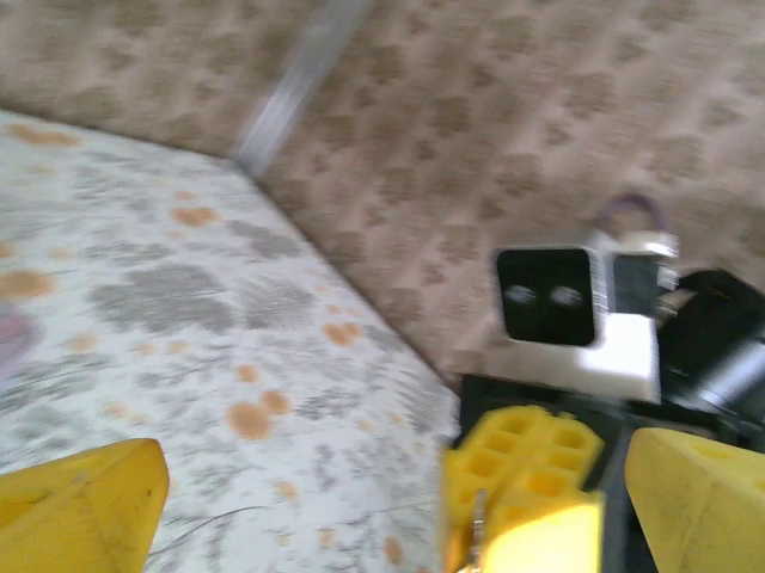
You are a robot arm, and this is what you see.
Question: Find: distance between gripper tips and the key at column 478, row 525.
Answer: 4.6 centimetres.

